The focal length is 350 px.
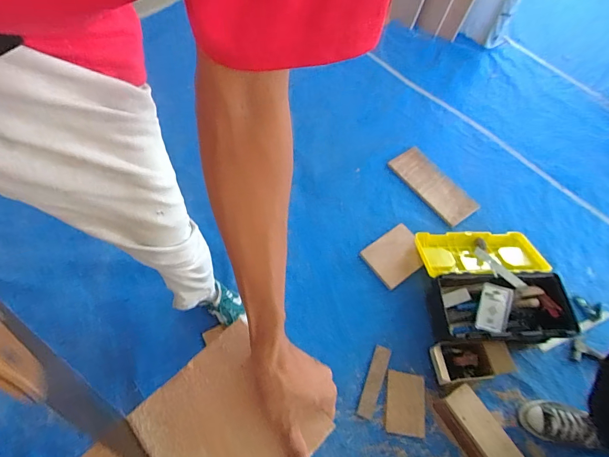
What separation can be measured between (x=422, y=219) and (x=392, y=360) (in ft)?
1.822

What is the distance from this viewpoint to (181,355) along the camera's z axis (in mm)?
1088

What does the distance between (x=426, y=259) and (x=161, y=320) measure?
91.6 cm

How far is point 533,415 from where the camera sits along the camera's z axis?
1.114 meters

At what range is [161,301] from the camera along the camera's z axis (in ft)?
3.783

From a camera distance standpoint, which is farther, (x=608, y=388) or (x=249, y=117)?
(x=608, y=388)

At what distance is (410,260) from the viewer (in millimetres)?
1256

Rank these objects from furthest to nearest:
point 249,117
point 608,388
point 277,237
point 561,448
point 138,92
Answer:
point 608,388
point 561,448
point 138,92
point 277,237
point 249,117

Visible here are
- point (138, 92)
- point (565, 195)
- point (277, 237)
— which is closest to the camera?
point (277, 237)

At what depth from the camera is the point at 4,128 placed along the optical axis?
1.054ft

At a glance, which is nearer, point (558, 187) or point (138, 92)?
point (138, 92)

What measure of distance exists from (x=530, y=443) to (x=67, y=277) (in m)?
1.555

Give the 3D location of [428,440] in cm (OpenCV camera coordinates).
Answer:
(38.2, 65.2, 106.8)

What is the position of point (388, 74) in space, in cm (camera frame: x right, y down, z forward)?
(46.0, -83.8, 189.4)

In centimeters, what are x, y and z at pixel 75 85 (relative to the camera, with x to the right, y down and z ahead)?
(-22.3, -13.9, 34.0)

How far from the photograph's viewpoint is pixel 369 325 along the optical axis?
47.36 inches

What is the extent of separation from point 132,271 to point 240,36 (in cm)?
114.6

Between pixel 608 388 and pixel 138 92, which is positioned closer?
pixel 138 92

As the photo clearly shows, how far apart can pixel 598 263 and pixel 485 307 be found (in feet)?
2.698

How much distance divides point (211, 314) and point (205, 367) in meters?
0.744

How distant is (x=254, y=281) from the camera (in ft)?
1.088

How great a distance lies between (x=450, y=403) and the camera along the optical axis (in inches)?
40.19

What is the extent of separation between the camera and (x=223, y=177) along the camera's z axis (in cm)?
29.5
